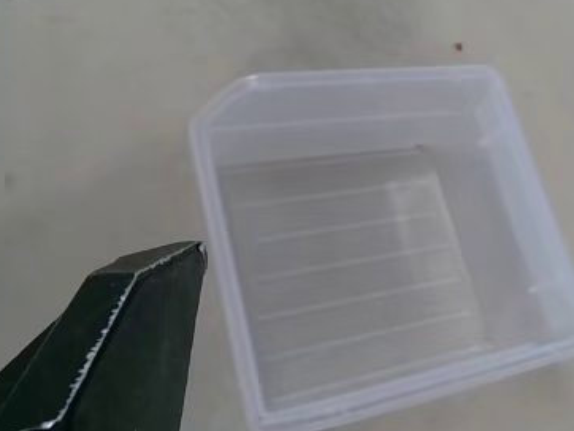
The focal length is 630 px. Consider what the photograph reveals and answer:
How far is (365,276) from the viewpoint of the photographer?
22.7 cm

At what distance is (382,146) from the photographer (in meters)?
0.250

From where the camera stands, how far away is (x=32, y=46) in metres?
0.230

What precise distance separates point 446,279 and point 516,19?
14.9 centimetres

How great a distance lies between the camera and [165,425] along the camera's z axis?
0.086 metres

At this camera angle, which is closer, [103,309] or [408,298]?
[103,309]

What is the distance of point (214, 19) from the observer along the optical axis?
254mm

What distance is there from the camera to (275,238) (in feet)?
0.735

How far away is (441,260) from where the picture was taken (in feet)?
0.782

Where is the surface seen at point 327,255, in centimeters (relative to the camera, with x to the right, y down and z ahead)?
(1.5, 1.5, 22.7)

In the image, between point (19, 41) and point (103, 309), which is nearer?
point (103, 309)

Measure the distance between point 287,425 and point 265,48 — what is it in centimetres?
14.7

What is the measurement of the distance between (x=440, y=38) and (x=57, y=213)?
180mm

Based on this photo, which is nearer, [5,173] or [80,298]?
[80,298]

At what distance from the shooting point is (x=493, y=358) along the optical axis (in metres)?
0.212

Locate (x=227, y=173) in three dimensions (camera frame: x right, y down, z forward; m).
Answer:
(-0.021, -0.015, 0.231)

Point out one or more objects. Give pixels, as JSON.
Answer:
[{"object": "clear box", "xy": [384, 241]}]
